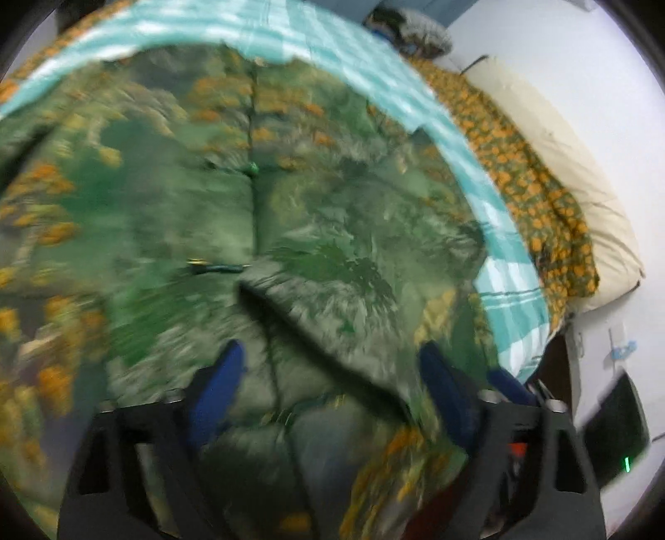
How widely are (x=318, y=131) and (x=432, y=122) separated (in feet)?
1.79

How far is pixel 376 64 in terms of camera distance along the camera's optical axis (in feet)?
2.07

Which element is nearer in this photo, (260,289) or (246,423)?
(246,423)

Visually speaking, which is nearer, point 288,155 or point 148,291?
point 148,291

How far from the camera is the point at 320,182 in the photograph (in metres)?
0.21

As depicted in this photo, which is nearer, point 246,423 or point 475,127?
point 246,423

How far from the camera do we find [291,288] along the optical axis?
0.492 ft

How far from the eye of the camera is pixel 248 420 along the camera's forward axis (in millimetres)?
115

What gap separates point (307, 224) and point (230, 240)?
58 millimetres

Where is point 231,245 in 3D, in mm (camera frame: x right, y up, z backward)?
(-59, 19, -147)

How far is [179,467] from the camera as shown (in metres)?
0.04

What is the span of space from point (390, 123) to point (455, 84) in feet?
4.07

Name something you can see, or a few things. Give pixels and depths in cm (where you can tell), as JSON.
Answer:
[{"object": "green floral shirt", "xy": [258, 216], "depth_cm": 16.7}, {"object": "cream pillow", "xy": [561, 166]}, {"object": "teal checked sheet", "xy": [511, 291], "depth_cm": 39.5}]

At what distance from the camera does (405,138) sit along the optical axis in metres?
0.32

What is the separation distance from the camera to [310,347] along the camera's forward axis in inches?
5.78

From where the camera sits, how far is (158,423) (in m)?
0.05

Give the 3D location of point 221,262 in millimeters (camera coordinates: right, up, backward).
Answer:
(-63, 8, -139)

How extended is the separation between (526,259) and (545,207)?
456 mm
